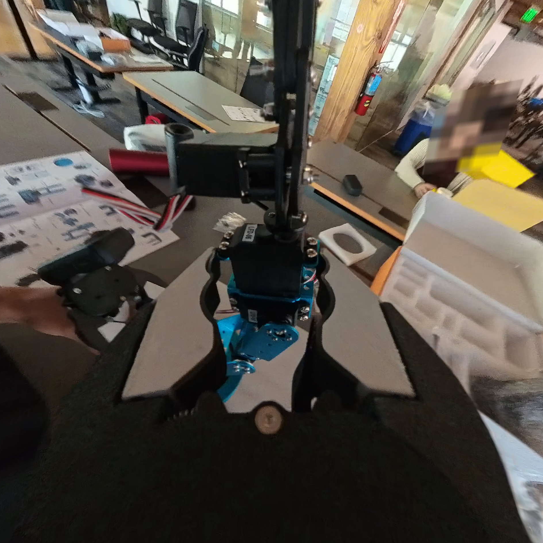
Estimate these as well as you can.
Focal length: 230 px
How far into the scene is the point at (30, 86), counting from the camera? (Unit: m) 1.440 meters
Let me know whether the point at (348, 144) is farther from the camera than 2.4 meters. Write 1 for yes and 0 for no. 1
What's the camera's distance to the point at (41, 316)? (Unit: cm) 26.5 centimeters
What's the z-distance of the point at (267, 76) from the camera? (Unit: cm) 7.8 centimeters
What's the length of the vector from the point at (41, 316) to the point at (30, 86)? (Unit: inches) 82.2 inches
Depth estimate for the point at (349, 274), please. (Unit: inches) 4.2 inches
